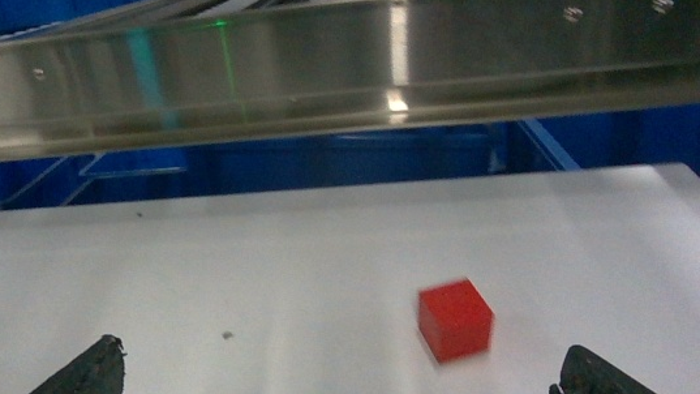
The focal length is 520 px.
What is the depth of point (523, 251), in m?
0.405
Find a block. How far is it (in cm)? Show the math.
Pixel: (456, 320)
Edge pixels: (445, 283), (466, 357)
Apparent size = √((466 − 445)² + (357 − 283)²) = 77 px
Real size ≈ 4.8 cm
Distance from the camera = focal length × real size ÷ apparent size = 520 × 4.8 ÷ 77 = 32.4 cm
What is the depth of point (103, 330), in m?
0.401
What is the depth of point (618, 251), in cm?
39.3
